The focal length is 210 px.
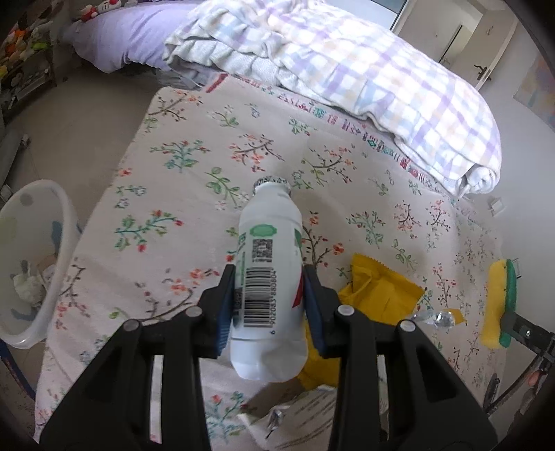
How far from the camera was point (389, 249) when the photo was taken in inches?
7.71

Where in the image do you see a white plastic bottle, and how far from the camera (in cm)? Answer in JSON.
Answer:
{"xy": [269, 274], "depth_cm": 9.7}

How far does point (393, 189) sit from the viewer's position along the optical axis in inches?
9.72

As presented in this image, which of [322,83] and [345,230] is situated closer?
[345,230]

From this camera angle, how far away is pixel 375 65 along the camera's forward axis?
0.219 m

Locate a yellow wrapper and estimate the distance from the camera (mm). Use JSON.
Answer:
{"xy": [378, 295], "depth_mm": 138}

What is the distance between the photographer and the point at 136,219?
14.1 centimetres

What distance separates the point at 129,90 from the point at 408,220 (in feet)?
3.598

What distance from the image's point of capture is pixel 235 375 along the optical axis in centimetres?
11.0

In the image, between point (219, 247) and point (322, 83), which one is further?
point (322, 83)

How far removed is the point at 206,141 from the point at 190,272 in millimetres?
129

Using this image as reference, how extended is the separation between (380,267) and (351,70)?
25.9 centimetres

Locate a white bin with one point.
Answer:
[31, 257]

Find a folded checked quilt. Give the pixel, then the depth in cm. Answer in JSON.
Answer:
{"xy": [347, 76], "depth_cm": 23.5}

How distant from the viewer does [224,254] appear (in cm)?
15.0

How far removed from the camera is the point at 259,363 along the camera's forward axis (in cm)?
7.7

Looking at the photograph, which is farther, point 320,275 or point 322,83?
point 322,83

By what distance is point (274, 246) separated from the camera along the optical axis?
0.105 m

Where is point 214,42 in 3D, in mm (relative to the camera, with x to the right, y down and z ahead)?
(-94, -305, 268)

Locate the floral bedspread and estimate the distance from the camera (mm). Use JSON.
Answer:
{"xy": [180, 194], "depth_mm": 162}

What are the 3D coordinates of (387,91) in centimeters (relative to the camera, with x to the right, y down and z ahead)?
(16.3, -17.5, 22.3)

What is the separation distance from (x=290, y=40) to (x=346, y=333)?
37.0cm
